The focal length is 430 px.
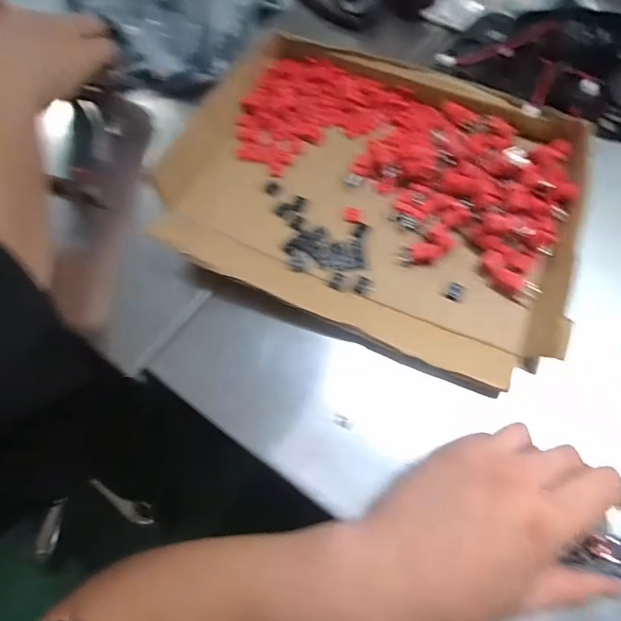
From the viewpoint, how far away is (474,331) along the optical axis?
1.072 ft

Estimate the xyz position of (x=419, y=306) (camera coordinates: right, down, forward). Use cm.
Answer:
(8.7, -0.4, 33.7)

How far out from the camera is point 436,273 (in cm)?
34.4

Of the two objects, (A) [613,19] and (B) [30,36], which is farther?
(A) [613,19]

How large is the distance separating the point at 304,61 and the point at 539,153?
0.795 feet

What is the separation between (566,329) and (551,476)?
120 mm

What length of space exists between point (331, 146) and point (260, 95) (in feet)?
0.30

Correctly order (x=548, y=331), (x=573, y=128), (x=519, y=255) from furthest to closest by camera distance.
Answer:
(x=573, y=128) > (x=519, y=255) > (x=548, y=331)

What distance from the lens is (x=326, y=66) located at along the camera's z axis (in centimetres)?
42.6

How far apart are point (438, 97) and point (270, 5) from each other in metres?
0.23

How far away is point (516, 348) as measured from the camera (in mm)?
316

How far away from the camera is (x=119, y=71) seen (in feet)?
1.39

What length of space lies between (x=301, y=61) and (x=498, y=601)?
46.2 centimetres

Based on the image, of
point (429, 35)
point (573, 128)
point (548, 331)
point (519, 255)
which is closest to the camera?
point (548, 331)

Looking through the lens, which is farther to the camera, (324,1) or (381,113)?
(324,1)

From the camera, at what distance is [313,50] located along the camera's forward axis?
430 mm

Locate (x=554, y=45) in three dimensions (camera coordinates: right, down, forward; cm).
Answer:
(23.5, -25.5, 40.8)

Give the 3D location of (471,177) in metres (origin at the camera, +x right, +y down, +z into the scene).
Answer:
(0.136, -0.112, 0.356)

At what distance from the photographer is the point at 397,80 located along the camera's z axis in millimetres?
412

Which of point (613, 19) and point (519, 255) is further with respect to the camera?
point (613, 19)

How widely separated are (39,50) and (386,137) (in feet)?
1.02

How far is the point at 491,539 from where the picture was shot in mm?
207

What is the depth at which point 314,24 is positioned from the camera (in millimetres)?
488
